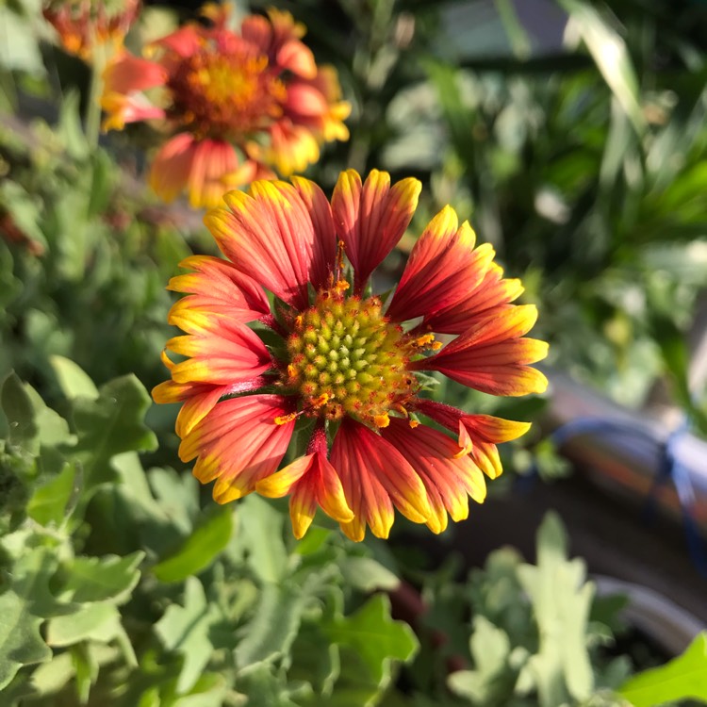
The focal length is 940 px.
Looking through the camera, the serrated leaf at pixel x=111, y=426 is about 17.6 cm away.
The actual distance between the red petal with yellow edge at pixel x=494, y=355 and the flower center disc at pixel x=349, y=360 is close to 2.9 cm.
Relative to the camera, the red petal with yellow edge at pixel x=494, y=355 sits at a depth of 15.9 cm.
The camera is separated from the flower center disc at pixel x=349, y=360 by 17.5 cm.
Of the two, the spot at pixel x=365, y=367 and the spot at pixel x=101, y=169, the one nearest the camera is the spot at pixel x=365, y=367.
The distance from the camera to the spot at pixel x=329, y=402 is 17.0 cm.
